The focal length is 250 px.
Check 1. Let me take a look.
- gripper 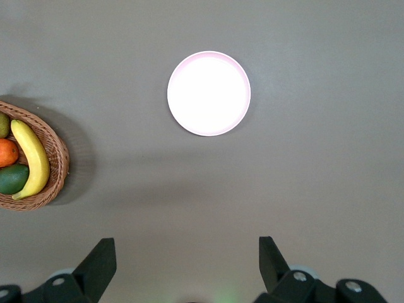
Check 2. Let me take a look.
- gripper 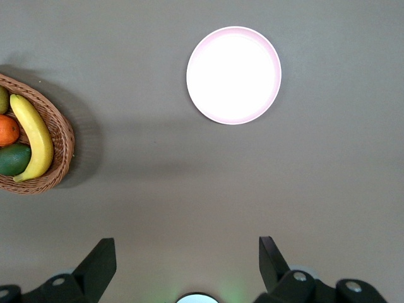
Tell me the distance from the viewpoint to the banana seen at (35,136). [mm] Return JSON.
{"value_mm": 523}
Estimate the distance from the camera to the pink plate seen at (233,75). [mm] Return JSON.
{"value_mm": 519}
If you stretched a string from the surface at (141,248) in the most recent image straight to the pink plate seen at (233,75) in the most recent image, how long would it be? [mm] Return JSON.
{"value_mm": 495}
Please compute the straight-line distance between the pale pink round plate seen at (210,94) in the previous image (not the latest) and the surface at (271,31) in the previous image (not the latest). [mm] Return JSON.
{"value_mm": 206}
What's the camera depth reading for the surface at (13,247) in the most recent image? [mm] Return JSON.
{"value_mm": 656}
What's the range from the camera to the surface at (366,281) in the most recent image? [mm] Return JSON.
{"value_mm": 648}
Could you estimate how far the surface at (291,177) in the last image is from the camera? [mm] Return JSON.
{"value_mm": 581}
